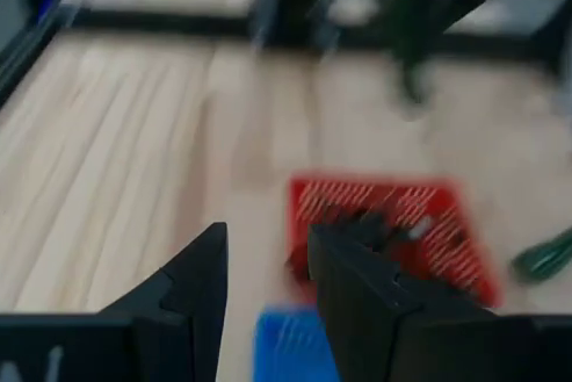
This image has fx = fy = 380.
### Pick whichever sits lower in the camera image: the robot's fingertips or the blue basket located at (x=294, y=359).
The blue basket located at (x=294, y=359).

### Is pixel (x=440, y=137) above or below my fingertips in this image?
Above.

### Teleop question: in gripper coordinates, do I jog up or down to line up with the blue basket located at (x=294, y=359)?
Down.

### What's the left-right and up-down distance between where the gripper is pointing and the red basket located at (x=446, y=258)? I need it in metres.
Right 0.156 metres, down 0.107 metres.

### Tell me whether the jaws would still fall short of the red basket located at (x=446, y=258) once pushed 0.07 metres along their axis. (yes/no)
Yes.

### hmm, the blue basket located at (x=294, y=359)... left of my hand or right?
Right.

